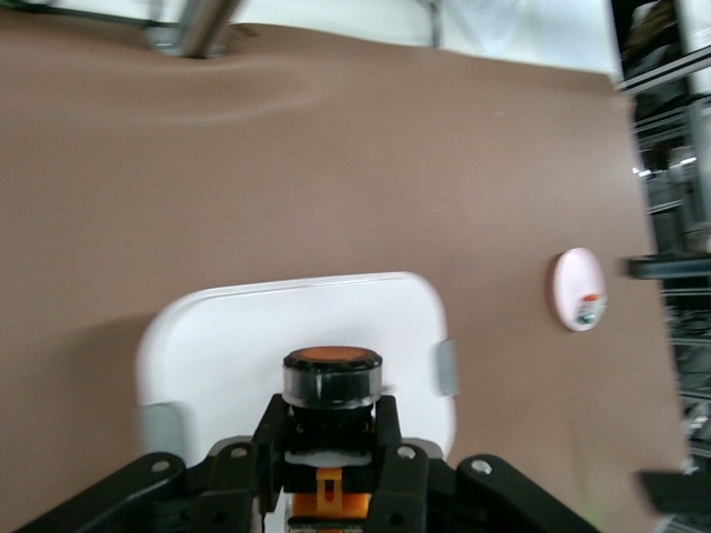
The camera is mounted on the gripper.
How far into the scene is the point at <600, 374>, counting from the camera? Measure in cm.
It's 100.5cm away.
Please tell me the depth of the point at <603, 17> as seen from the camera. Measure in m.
It's about 1.146m away.
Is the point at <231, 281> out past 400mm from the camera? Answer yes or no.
Yes.
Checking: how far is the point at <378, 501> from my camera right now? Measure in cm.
9.1cm from the camera.
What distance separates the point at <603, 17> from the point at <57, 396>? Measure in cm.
Estimated: 144.6cm.
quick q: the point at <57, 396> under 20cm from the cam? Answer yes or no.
No.
